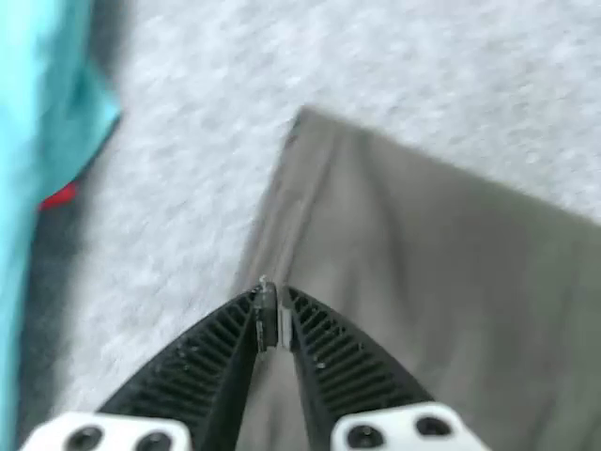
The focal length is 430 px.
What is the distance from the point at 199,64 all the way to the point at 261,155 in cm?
5.4

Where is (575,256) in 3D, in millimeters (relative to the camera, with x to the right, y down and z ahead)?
(150, 18, 226)

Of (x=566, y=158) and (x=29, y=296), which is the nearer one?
(x=29, y=296)

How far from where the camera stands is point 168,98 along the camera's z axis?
20.8 centimetres

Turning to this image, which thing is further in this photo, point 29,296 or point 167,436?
point 29,296

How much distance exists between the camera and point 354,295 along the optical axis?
0.212 m

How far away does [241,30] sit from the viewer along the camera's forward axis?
0.698 feet

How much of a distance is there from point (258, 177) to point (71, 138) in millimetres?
85

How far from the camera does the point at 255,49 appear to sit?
0.699 feet

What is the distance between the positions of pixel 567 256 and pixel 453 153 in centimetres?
8.1

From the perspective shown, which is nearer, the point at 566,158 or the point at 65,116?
the point at 65,116

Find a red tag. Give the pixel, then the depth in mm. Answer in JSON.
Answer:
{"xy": [59, 196], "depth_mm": 192}

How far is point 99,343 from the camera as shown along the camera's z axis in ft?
0.653

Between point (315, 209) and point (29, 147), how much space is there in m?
0.124

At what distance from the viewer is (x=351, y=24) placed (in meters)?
0.219

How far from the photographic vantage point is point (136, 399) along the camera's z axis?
82 mm

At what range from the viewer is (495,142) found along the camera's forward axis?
22.4 cm

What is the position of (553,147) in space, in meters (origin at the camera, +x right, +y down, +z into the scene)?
(0.140, -0.039, 0.228)
